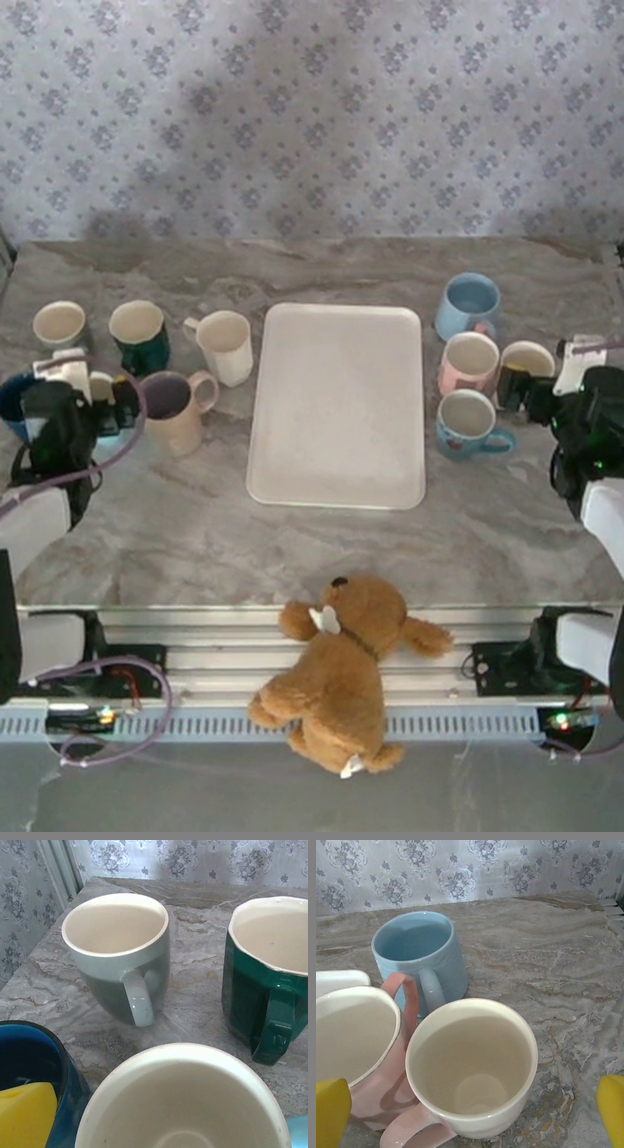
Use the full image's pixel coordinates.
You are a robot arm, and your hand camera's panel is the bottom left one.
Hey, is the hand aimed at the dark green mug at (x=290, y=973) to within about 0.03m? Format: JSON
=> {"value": false}
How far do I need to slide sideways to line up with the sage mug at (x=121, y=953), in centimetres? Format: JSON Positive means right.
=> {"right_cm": -4.2}
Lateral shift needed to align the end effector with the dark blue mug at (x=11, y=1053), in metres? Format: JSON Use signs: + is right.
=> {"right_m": -0.116}
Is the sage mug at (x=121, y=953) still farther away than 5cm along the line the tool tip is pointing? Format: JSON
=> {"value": true}
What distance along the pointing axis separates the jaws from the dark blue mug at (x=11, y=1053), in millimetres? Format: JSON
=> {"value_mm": 71}
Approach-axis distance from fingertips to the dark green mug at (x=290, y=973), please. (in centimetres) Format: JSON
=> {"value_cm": 6.9}
